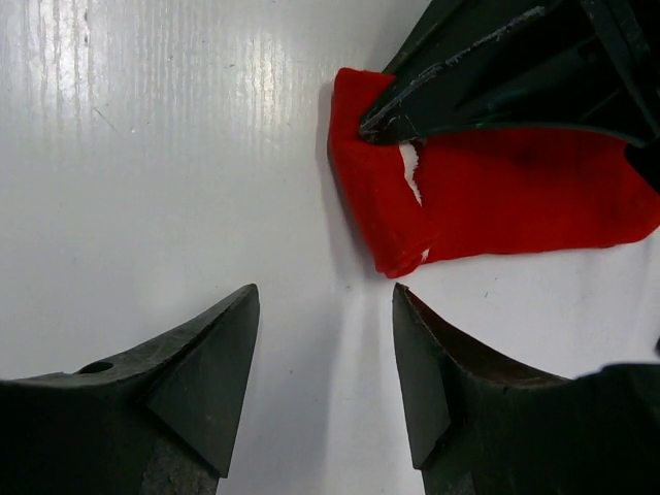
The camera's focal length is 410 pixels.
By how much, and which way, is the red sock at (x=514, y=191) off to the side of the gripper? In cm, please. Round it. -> 9 centimetres right.
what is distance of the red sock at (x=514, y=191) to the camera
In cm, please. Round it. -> 20 centimetres.
